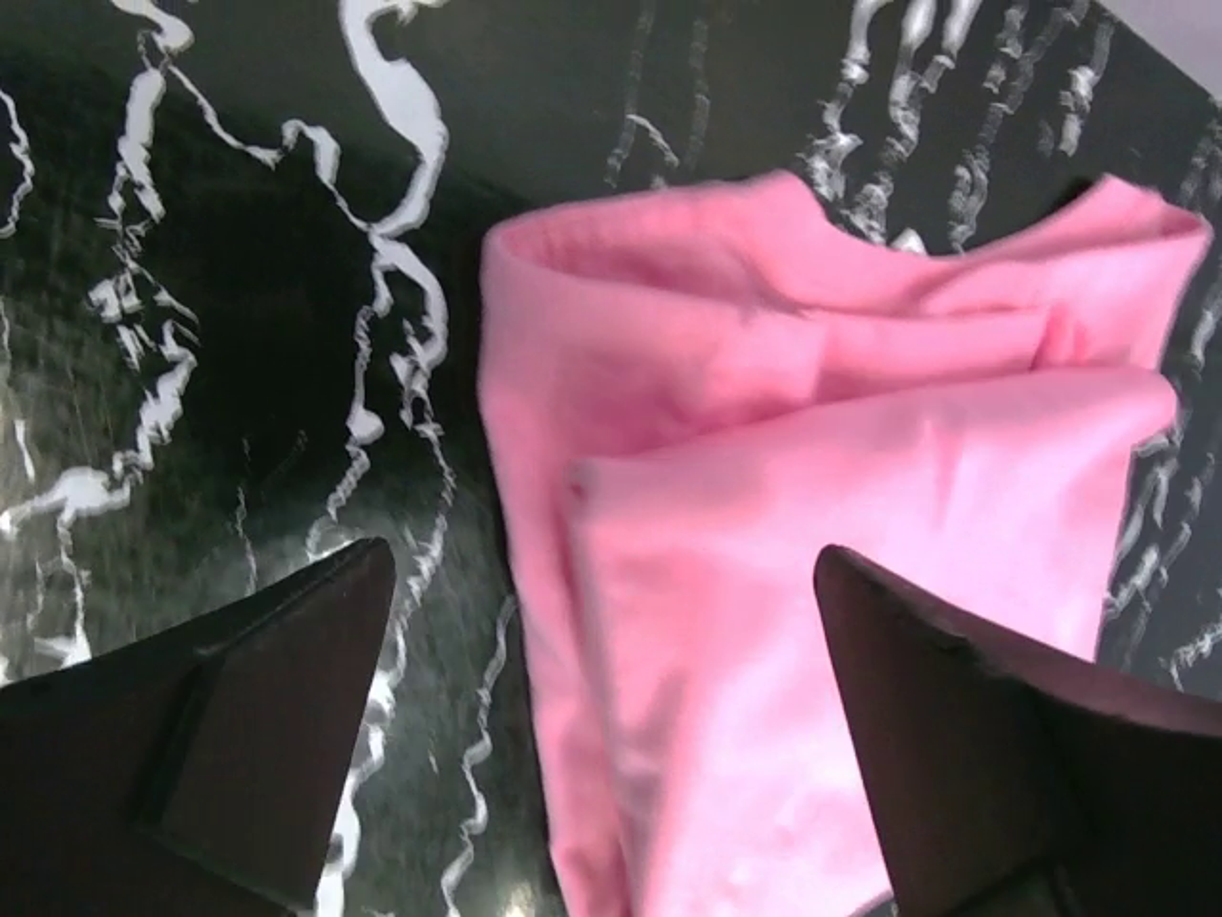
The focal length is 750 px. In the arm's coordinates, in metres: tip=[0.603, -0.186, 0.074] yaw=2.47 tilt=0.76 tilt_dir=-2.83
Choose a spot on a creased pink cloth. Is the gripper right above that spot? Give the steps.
Creased pink cloth: at (728, 386)
Spot straight below the gripper: (566, 534)
Gap right in the picture ≈ 0.041 m
Gap up in the picture ≈ 0.030 m
Picture right, in the arm's axes = (cos(yaw), sin(yaw)) = (cos(2.47), sin(2.47)) = (-0.783, 0.622)
Picture up, in the arm's axes = (-sin(yaw), cos(yaw)) = (-0.622, -0.783)
Move = gap right × picture right + gap up × picture up = 0.041 × (-0.783, 0.622) + 0.030 × (-0.622, -0.783) = (-0.051, 0.002) m
Goal = tip + move = (0.603, -0.186) + (-0.051, 0.002) = (0.552, -0.184) m
Distance to move = √((-0.051)² + 0.002²) = 0.051 m
Lined up (within 0.02 m)? 0.051 ≥ 0.02, so no
